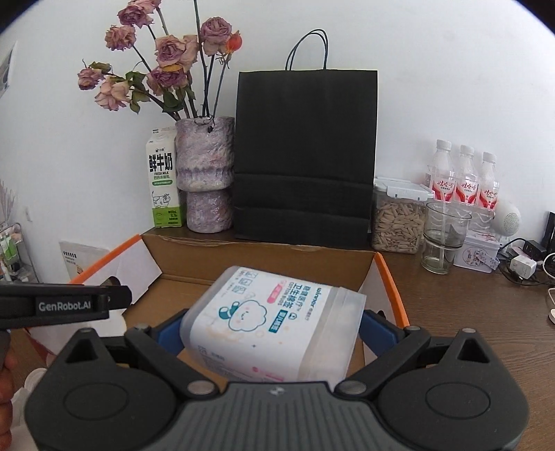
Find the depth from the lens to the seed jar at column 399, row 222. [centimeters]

43.7

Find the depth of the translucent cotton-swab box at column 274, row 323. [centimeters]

10.6

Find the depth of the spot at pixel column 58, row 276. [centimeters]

104.2

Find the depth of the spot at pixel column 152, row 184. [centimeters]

53.5

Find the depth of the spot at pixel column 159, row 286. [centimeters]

34.9

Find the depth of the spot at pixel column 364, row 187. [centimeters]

41.8

